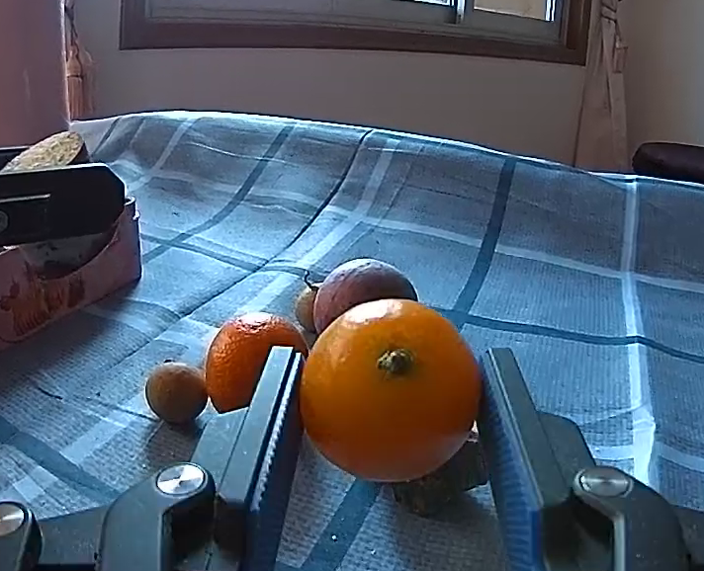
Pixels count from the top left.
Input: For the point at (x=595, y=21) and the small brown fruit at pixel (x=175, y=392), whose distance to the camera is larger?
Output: the point at (x=595, y=21)
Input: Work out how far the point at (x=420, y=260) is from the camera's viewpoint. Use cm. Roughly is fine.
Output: 42 cm
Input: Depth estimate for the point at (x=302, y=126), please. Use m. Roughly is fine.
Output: 0.55 m
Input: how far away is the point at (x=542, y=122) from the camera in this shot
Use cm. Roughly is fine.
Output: 218 cm
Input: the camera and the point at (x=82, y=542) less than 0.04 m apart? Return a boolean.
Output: false
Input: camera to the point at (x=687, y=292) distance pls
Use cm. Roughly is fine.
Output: 38 cm
